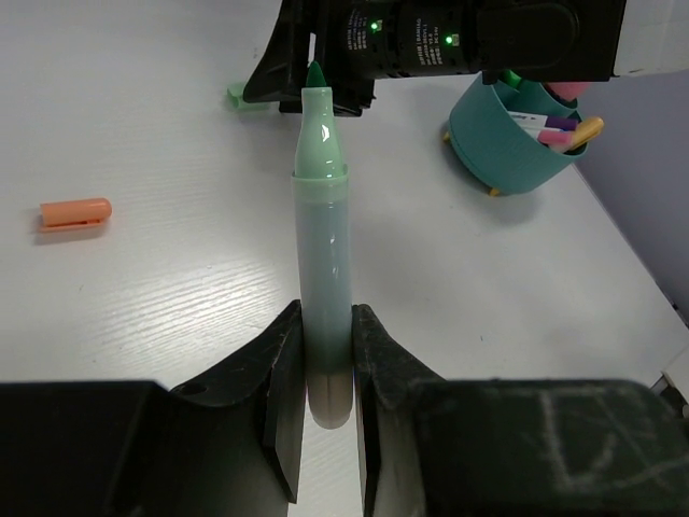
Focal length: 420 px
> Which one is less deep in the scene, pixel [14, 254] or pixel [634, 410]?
pixel [634, 410]
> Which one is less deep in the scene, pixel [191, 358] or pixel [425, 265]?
pixel [191, 358]
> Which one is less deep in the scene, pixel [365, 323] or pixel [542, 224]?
pixel [365, 323]
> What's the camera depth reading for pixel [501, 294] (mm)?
around 440 millimetres
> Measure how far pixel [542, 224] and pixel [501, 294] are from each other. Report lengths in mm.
around 152 millimetres
